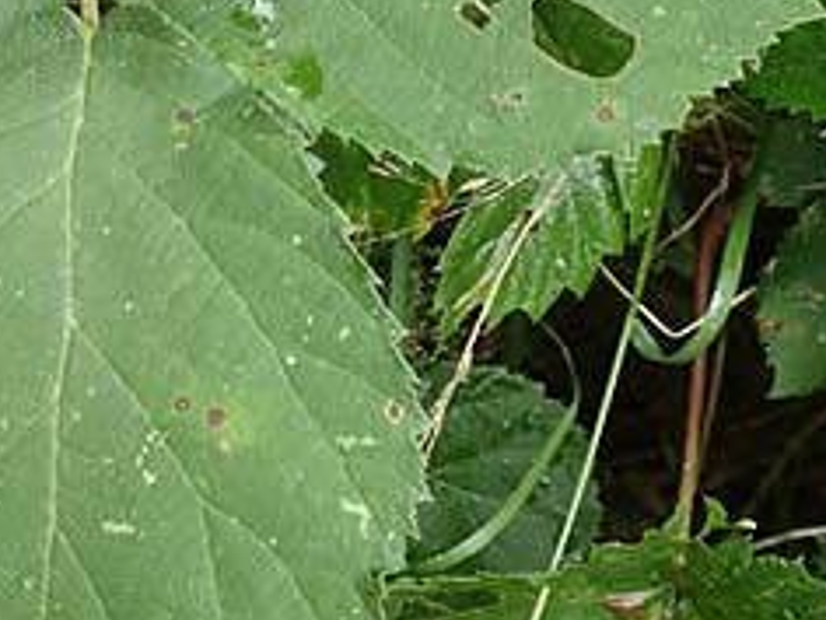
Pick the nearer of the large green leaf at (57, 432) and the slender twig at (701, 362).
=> large green leaf
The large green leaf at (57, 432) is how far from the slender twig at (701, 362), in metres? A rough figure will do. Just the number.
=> 0.12
